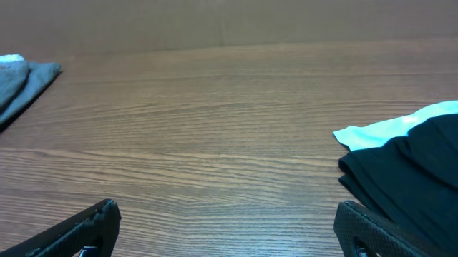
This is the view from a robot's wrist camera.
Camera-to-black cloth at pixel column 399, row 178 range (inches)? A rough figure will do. That's 10 inches.
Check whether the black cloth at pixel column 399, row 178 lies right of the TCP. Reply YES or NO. YES
